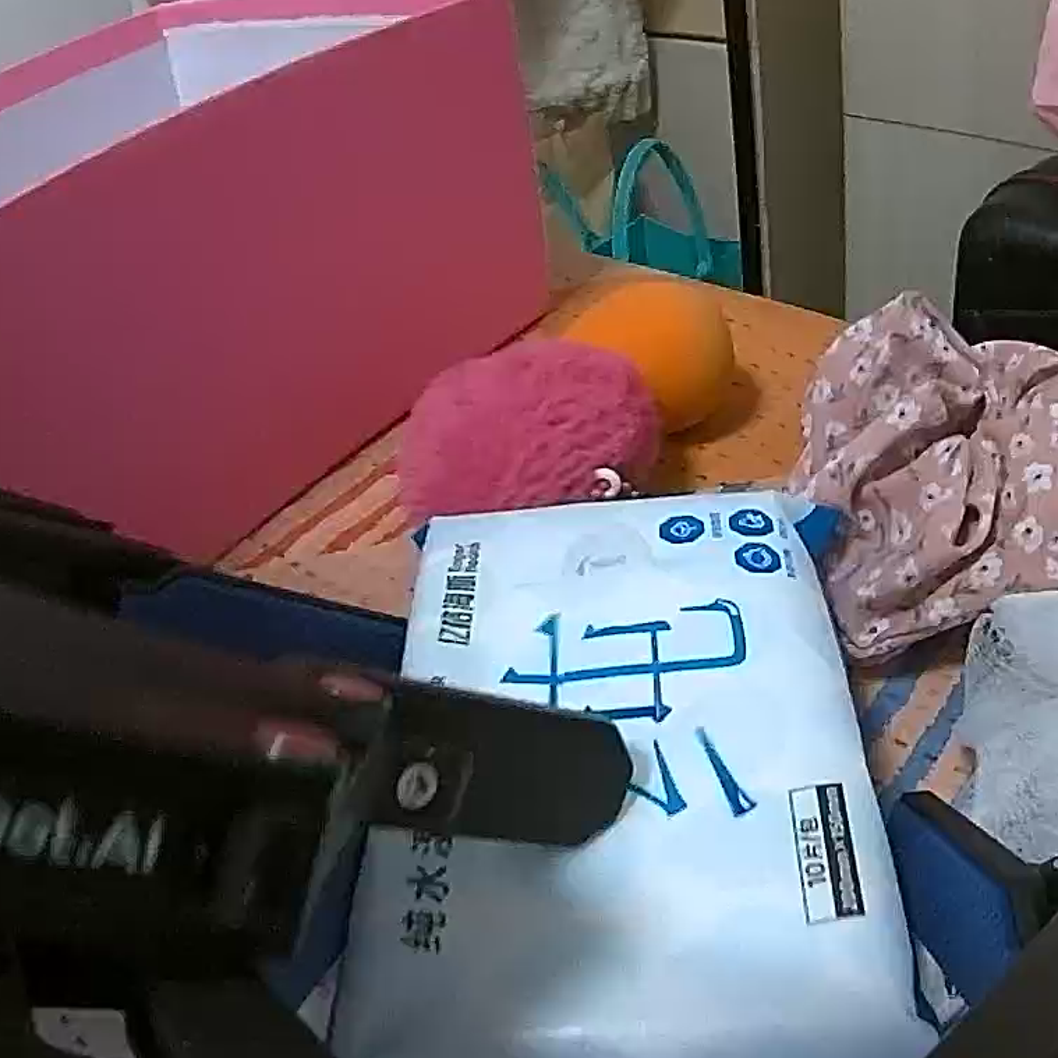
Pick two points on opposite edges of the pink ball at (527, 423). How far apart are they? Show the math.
Actual size ≈ 5.9 cm
Opposite edges: (402, 442), (656, 405)
Apparent size = √((656 − 402)² + (442 − 405)²) = 257 px
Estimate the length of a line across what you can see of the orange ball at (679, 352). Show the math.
Actual size ≈ 4.0 cm
Opposite edges: (611, 289), (724, 394)
Apparent size = √((724 − 611)² + (394 − 289)²) = 154 px
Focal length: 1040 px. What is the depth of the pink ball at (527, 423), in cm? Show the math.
Distance from the camera = focal length × actual size / apparent size = 1040 × 5.9 / 257 = 23.9 cm
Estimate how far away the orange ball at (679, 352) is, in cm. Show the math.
Distance from the camera = focal length × actual size / apparent size = 1040 × 4.0 / 154 = 27.0 cm
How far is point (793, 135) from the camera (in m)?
1.146
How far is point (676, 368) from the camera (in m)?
0.252
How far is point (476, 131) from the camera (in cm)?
27.4
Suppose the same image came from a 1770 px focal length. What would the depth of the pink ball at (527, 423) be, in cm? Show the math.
Distance from the camera = focal length × actual size / apparent size = 1770 × 5.9 / 257 = 40.6 cm
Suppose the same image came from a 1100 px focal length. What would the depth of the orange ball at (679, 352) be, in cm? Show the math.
Distance from the camera = focal length × actual size / apparent size = 1100 × 4.0 / 154 = 28.6 cm
